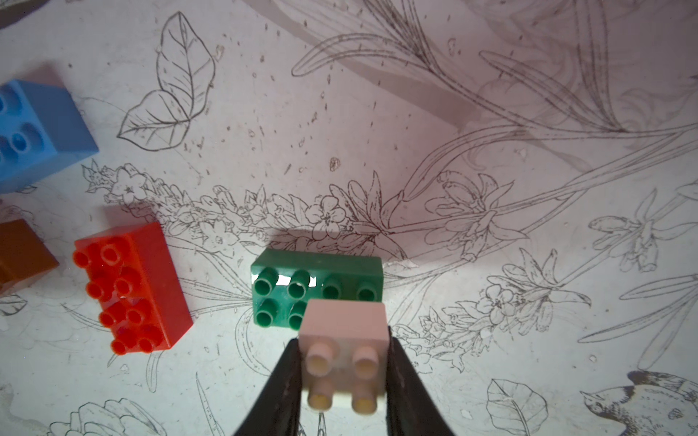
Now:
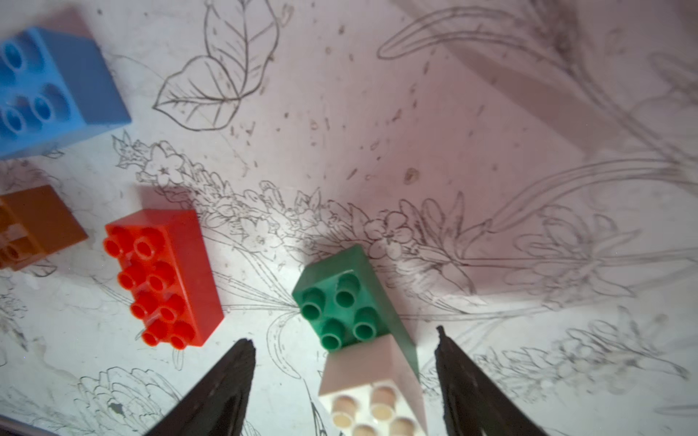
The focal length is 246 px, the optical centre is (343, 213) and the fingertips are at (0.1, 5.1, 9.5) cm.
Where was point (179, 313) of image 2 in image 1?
[146, 316]
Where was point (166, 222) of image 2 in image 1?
[131, 230]
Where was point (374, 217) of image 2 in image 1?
[312, 203]
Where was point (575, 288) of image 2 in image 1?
[482, 238]
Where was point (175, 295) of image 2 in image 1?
[142, 299]
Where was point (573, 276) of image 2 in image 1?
[477, 228]
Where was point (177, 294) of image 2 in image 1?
[144, 299]
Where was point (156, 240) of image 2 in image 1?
[122, 246]
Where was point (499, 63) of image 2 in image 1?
[380, 69]
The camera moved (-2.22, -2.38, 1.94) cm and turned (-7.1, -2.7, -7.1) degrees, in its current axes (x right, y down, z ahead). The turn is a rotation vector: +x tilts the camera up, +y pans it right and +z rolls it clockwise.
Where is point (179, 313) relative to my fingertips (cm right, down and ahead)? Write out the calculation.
In image 1: (146, 316)
Lens distortion: small
Corrected for the turn = (146, 316) rotated by (7.1, 2.7, 7.1) degrees = (162, 257)
Shift in y = 257 - 313 = -56 px
Pixels from centre = 257 - 213 = 44 px
Depth = (focal length * move down - pixels from centre * move ahead) / shift = (246 * (-2.38) - 44 * 1.94) / (-56) = (-585.48 - 85.36) / (-56) = -670.84 / (-56) = 12.0 cm
Right of the camera: about -8.0 cm
Down from the camera: about 4.6 cm
From the fingertips = (right, down, depth) - fingertips = (-8.0, 4.6, 12.0) - (0.1, 5.1, 9.5) = (-8.1, -0.5, 2.5) cm
Between the fingers? no
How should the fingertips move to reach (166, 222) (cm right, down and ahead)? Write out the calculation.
In image 1: (131, 230)
Lens distortion: small
Corrected for the turn = (131, 230) rotated by (7.1, 2.7, 7.1) degrees = (151, 175)
Shift in y = 175 - 222 = -47 px
Pixels from centre = 175 - 213 = -38 px
Depth = (focal length * move down - pixels from centre * move ahead) / shift = (246 * (-2.38) - (-38) * 1.94) / (-47) = (-585.48 - (-73.72)) / (-47) = -511.76 / (-47) = 10.9 cm
Right of the camera = (x - centre x) * depth / focal length = (166 - 343) * 10.9 / 246 = -7.8 cm
Down from the camera = (y - centre y) * depth / focal length = (222 - 213) * 10.9 / 246 = 0.4 cm
From the fingertips = (right, down, depth) - fingertips = (-7.8, 0.4, 10.9) - (0.1, 5.1, 9.5) = (-7.9, -4.7, 1.4) cm
Between the fingers? no
